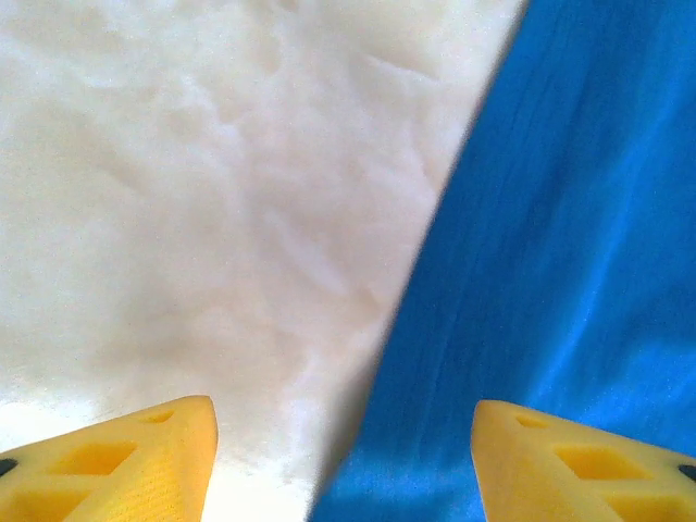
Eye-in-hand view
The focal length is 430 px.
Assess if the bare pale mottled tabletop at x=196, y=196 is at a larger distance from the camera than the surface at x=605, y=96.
No.
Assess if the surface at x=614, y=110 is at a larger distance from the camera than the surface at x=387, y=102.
Yes.
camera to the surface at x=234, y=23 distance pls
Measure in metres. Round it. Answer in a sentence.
It's 0.11 meters away.
